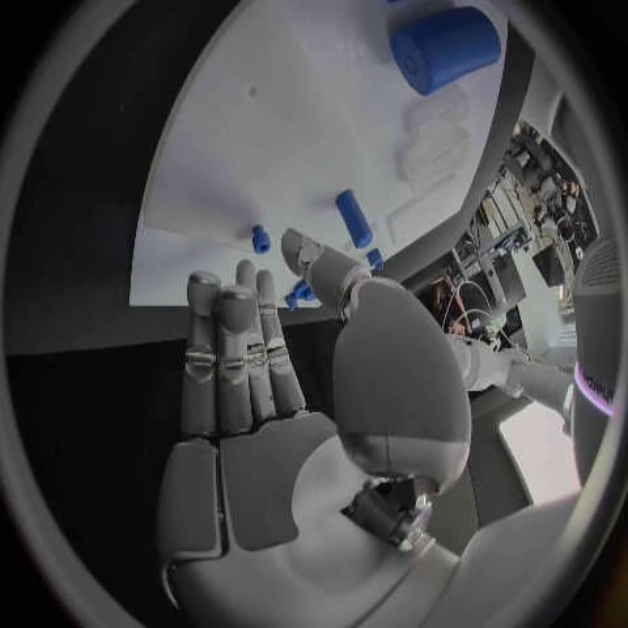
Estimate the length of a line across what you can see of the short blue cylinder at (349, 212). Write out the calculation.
Actual size: about 4.1 cm
Opposite edges: (340, 193), (366, 245)
Apparent size = sqrt((366 - 340)^2 + (245 - 193)^2) = 58 px
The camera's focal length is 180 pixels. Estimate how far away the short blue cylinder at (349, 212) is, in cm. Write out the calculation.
Depth = focal length * actual size / apparent size = 180 * 4.1 / 58 = 12.7 cm
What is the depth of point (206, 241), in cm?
12.4
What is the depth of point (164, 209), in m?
0.080
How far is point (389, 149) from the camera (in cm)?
11.5
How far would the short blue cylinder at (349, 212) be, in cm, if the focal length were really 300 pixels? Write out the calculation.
Depth = focal length * actual size / apparent size = 300 * 4.1 / 58 = 21.2 cm
